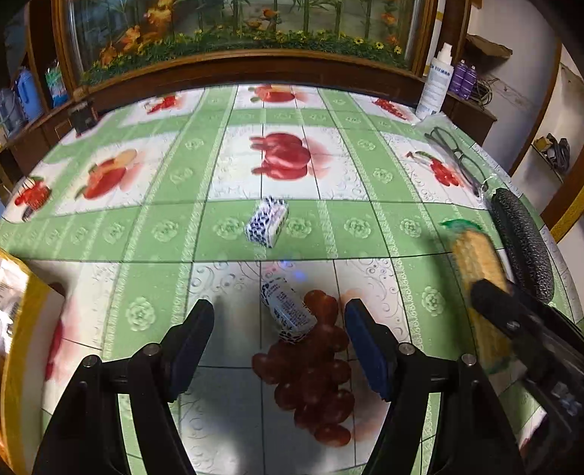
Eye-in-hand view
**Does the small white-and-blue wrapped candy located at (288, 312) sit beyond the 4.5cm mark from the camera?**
yes

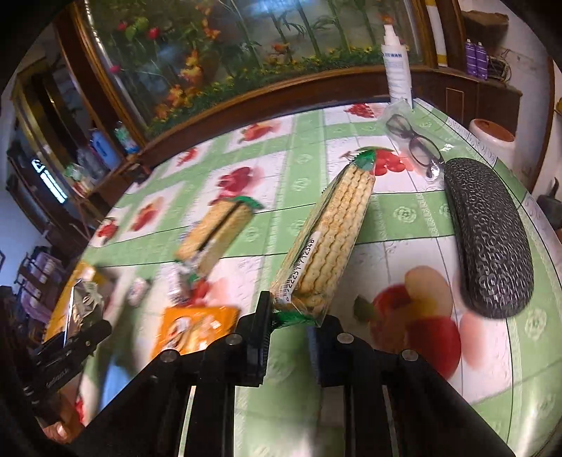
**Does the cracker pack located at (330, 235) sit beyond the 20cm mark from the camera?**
no

